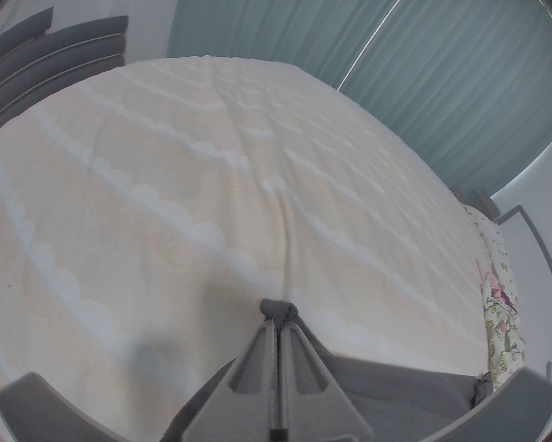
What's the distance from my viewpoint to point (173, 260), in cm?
Approx. 9.3 cm
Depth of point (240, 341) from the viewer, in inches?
Approx. 3.3 in
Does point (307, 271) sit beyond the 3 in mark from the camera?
Yes
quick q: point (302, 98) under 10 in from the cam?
No
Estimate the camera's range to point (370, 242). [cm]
Approx. 17.6 cm
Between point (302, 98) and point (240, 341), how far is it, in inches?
Approx. 19.5 in
